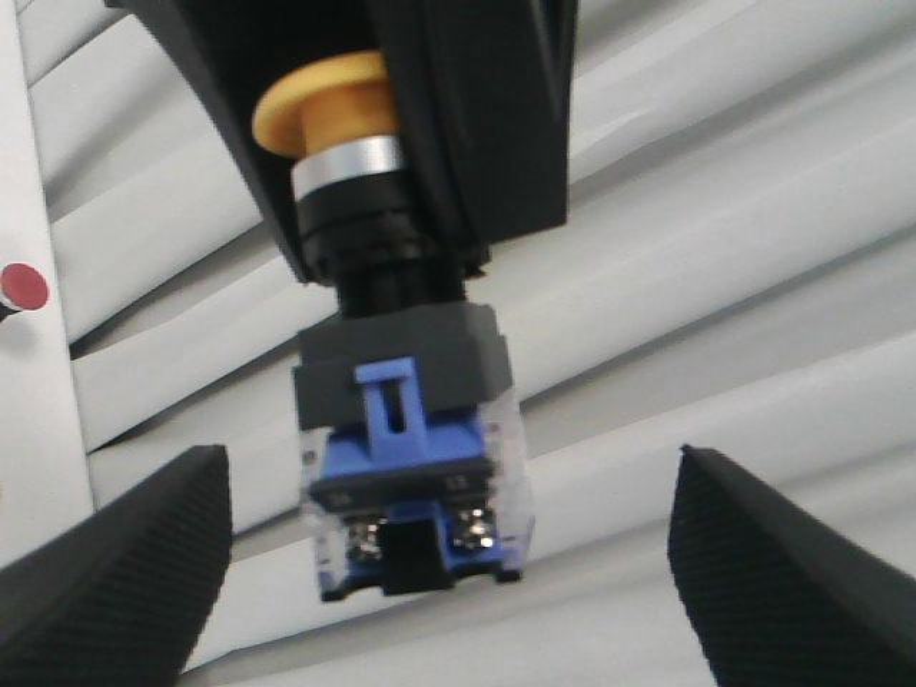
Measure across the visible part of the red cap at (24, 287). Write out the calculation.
Actual span ≈ 3.6 cm
Edges: (24, 264), (24, 309)
Apparent span = 309 - 264 = 45 px
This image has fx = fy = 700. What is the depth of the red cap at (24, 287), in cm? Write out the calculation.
Distance = focal length × actual span / apparent span = 700 × 3.6 / 45 = 56.0 cm
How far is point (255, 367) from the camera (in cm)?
58.3
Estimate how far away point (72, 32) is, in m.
0.714
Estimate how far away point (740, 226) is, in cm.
41.5
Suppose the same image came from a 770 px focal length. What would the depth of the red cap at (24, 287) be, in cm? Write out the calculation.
Distance = focal length × actual span / apparent span = 770 × 3.6 / 45 = 61.6 cm
